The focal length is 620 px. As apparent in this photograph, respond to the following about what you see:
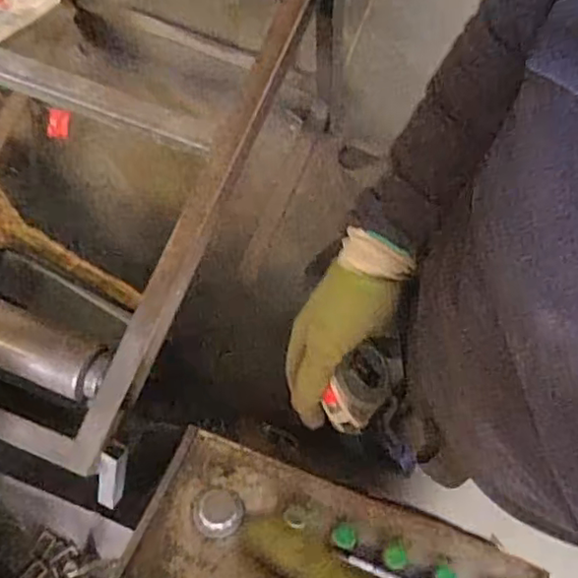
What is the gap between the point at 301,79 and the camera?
1494 mm

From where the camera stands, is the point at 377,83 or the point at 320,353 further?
the point at 377,83

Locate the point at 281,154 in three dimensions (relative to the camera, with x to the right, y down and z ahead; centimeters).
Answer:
(-1.7, -30.3, 141.7)

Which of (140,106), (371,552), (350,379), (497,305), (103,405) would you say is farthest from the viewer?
(140,106)

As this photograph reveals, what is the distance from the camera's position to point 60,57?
1.563 metres

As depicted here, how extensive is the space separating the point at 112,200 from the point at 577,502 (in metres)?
1.477

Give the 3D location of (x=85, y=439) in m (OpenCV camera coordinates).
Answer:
(-0.257, 0.191, 0.793)

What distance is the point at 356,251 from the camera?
1.671ft

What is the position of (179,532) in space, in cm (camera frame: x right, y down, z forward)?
(-12.4, 27.7, 70.6)

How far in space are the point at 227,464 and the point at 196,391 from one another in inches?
24.80

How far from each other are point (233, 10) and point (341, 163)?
0.575 meters

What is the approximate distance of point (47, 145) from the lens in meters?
1.534

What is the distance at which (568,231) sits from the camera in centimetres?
25.8

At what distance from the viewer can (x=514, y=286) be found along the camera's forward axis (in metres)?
0.309

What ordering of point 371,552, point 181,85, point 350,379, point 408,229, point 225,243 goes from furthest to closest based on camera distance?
point 181,85
point 225,243
point 371,552
point 350,379
point 408,229

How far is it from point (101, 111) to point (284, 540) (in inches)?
27.55

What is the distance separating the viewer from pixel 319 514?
0.733 m

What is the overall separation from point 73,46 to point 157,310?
1.018 m

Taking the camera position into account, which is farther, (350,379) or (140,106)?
(140,106)

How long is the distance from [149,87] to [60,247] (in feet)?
1.624

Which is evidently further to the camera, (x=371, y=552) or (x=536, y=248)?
(x=371, y=552)

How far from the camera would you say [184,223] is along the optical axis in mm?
853

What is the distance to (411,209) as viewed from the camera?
48.3 cm
